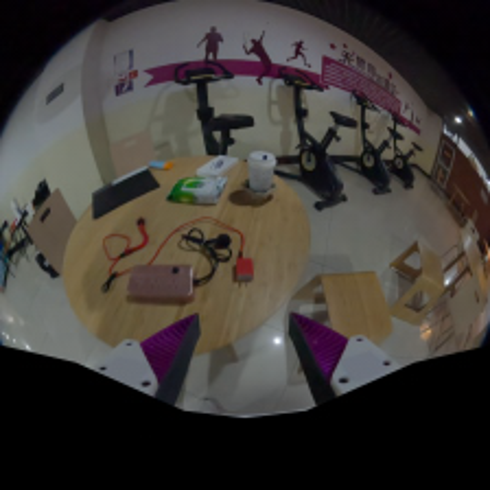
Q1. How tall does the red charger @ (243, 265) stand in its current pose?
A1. 1.0 inches.

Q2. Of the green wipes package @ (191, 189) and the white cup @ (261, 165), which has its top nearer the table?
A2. The green wipes package.

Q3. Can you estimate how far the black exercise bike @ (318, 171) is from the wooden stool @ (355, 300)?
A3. 61.7 inches.

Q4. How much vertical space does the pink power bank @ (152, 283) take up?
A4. 1.4 inches.

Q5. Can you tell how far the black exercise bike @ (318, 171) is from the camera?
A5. 73.7 inches.

